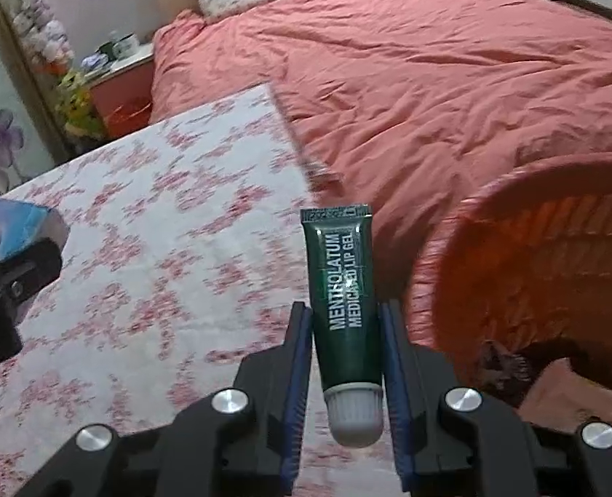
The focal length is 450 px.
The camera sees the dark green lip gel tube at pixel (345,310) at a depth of 121mm.
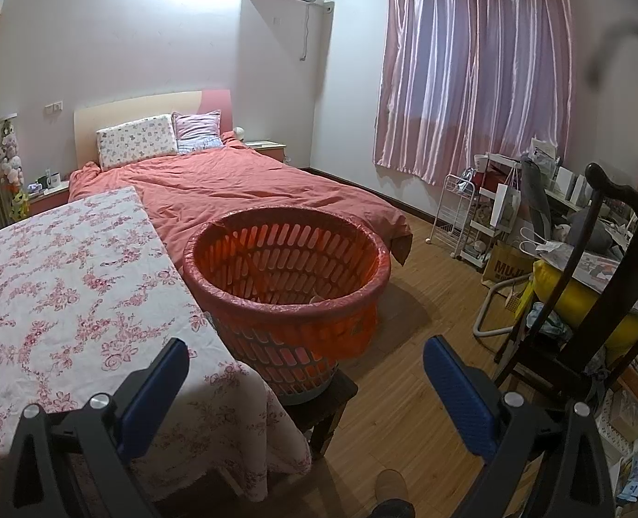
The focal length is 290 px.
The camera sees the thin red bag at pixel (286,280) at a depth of 535mm.
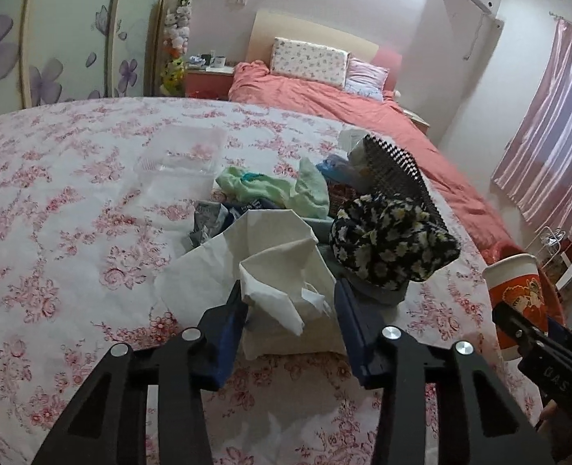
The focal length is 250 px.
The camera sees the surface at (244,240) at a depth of 129mm.
